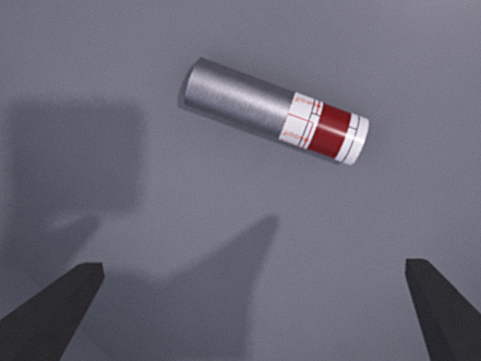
The TCP must translate sideways to align with the bin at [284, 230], by 0.2 cm right.
Lining the jaws up with the battery requires a translation of 0.1 cm right and 1.4 cm up.
The TCP must translate sideways to align with the surface at [70, 57], by 7.6 cm left.
